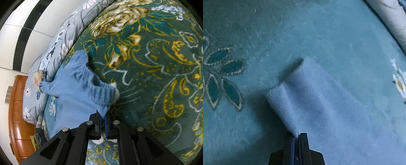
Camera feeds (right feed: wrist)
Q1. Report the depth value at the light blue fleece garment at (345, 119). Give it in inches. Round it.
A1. 7

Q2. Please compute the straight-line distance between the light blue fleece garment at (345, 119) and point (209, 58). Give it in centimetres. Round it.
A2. 15

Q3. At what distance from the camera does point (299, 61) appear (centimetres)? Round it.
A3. 17

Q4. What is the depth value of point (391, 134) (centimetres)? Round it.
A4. 22

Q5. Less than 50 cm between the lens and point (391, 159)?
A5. yes

